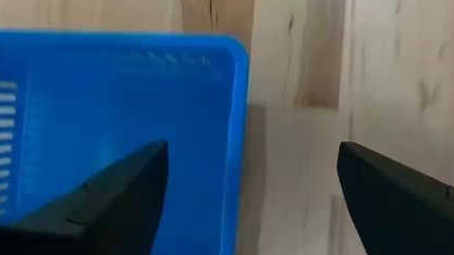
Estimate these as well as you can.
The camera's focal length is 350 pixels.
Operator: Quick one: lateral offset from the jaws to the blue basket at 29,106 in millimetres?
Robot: left by 128 mm
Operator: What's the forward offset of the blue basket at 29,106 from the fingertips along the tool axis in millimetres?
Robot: 91 mm
